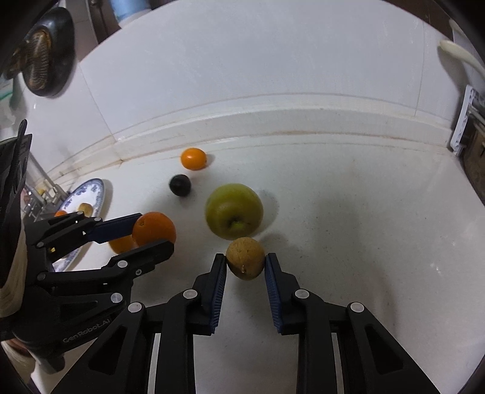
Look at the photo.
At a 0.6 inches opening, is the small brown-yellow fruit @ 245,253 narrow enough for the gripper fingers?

no

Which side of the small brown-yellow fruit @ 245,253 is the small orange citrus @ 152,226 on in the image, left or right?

left

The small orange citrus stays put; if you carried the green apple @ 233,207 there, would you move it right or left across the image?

left

